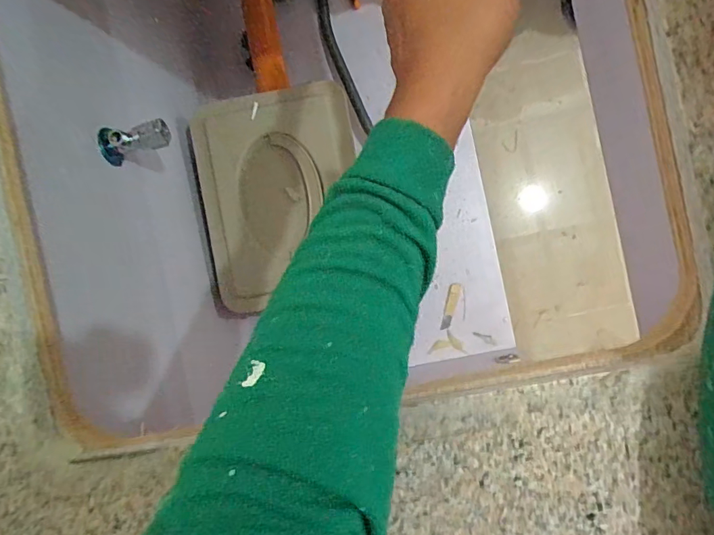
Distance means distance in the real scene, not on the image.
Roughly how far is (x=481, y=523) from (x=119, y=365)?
0.398 m

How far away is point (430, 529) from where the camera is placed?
11.36 inches

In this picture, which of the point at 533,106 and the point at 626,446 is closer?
the point at 626,446

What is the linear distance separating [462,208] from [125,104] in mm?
661

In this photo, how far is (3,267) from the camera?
1.001ft

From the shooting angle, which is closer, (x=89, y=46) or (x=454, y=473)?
(x=454, y=473)

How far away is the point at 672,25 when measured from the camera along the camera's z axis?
265 millimetres

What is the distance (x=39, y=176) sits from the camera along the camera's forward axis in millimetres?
433

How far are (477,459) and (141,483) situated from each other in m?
0.220

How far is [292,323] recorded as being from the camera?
0.721ft

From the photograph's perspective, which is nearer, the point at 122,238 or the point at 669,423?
the point at 669,423

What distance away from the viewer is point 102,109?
1.865ft

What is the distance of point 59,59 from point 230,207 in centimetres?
31.0

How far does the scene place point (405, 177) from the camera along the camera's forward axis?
0.236 meters

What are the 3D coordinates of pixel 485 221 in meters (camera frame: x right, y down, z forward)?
(0.274, -0.098, 0.987)

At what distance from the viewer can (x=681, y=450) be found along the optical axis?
27.2 centimetres

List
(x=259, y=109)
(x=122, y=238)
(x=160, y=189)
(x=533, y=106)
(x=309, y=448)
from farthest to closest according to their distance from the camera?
1. (x=533, y=106)
2. (x=259, y=109)
3. (x=160, y=189)
4. (x=122, y=238)
5. (x=309, y=448)

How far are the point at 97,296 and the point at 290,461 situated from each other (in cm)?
38.5

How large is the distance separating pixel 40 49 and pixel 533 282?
1009mm

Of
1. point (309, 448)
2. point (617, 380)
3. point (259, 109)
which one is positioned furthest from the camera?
point (259, 109)

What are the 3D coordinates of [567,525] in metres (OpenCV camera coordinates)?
(0.127, 0.156, 0.280)

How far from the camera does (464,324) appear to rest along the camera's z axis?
3.266 feet

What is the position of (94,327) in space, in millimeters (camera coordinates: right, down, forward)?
(-267, 61, 472)
